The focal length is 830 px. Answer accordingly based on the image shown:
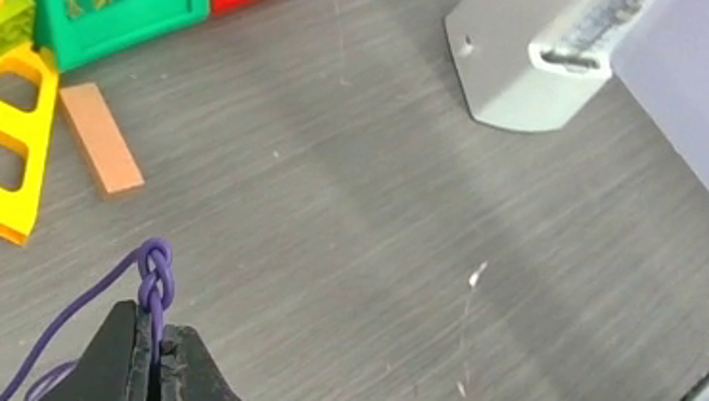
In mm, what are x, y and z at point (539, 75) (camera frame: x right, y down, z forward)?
(130, -90, 650)

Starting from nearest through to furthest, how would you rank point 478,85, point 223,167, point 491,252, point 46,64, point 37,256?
point 37,256 → point 46,64 → point 223,167 → point 491,252 → point 478,85

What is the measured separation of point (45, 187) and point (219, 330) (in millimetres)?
134

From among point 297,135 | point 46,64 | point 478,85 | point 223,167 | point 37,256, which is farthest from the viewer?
point 478,85

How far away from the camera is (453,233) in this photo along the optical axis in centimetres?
61.6

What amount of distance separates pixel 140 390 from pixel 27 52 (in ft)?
1.422

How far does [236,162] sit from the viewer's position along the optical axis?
1.792 feet

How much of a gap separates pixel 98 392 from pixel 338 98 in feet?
1.748

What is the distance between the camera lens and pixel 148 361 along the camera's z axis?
0.111 metres

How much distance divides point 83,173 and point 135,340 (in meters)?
0.386

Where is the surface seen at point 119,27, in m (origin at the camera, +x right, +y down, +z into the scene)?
(-0.145, -0.108, 0.500)

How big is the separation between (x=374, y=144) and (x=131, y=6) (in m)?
0.206

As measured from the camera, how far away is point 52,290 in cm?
44.0

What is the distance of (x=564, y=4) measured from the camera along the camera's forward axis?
0.628 meters

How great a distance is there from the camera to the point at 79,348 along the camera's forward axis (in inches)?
16.81

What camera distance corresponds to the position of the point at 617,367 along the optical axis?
637mm

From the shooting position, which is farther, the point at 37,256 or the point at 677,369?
the point at 677,369

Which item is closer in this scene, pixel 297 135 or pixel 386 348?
pixel 386 348

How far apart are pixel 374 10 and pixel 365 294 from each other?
25.2cm

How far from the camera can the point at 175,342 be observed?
122mm

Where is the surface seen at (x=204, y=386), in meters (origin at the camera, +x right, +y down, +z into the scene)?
(-0.019, 0.023, 0.102)

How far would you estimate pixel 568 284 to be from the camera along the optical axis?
65.0 cm

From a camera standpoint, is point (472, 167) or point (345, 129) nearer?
point (345, 129)
